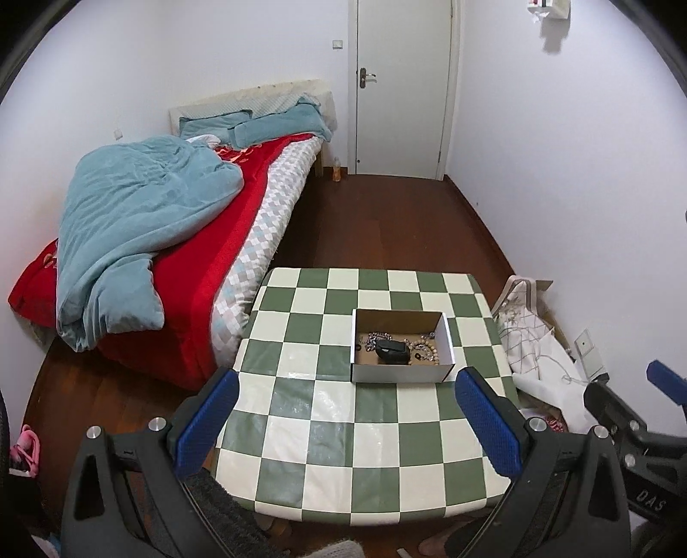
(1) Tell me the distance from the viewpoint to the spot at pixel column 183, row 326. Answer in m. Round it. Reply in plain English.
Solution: The distance between the lens and the spot at pixel column 183, row 326 is 0.53 metres.
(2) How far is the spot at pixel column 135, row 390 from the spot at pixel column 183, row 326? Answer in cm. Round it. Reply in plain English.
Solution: From the spot at pixel column 135, row 390 to the spot at pixel column 183, row 326 it is 69 centimetres.
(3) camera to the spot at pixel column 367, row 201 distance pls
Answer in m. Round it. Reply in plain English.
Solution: The estimated depth of the spot at pixel column 367, row 201 from the camera is 1.93 metres.
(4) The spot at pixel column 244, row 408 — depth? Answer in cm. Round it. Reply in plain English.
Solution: The spot at pixel column 244, row 408 lies at roughly 42 centimetres from the camera.
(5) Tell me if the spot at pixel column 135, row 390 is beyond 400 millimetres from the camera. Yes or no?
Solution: yes
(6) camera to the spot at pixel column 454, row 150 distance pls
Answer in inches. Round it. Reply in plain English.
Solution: Relative to the camera, the spot at pixel column 454, row 150 sits at a depth of 78 inches.
